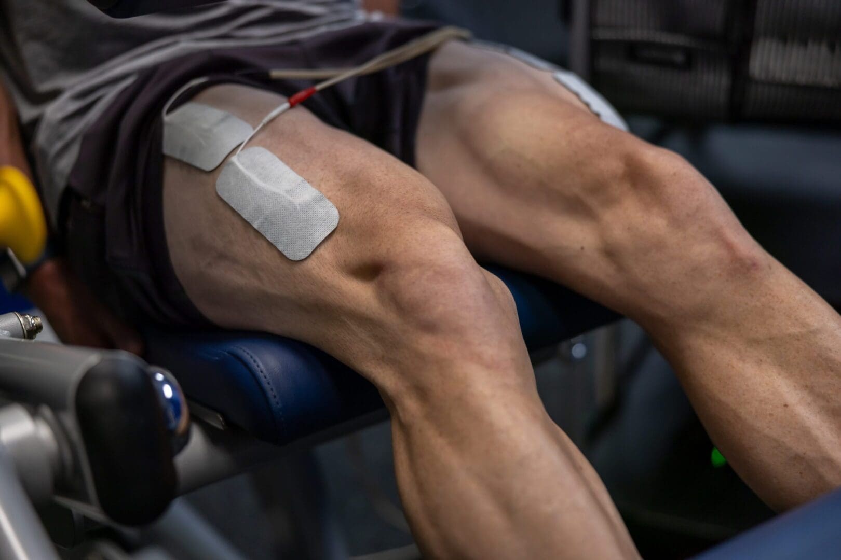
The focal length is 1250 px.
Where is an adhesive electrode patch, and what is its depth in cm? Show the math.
Pixel: (276, 201)
Edges: (228, 161), (323, 240)
Size in the image = sqrt((323 - 228)^2 + (240 - 161)^2) = 124 px
Actual size: about 9.0 cm
Distance = focal length * actual size / size in the image = 1250 * 9.0 / 124 = 90.7 cm
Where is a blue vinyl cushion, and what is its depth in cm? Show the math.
Pixel: (318, 379)
Edges: (187, 392), (610, 311)
Size in the image = sqrt((610 - 187)^2 + (392 - 311)^2) = 431 px
Actual size: about 31.7 cm
Distance = focal length * actual size / size in the image = 1250 * 31.7 / 431 = 91.9 cm
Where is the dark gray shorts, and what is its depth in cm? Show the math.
Pixel: (137, 158)
Edges: (66, 245), (433, 24)
Size in the image = sqrt((433 - 66)^2 + (245 - 24)^2) = 428 px
Actual size: about 35.4 cm
Distance = focal length * actual size / size in the image = 1250 * 35.4 / 428 = 103.4 cm
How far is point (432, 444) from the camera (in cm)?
80.1
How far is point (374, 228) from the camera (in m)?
0.874
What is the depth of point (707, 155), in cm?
139.2
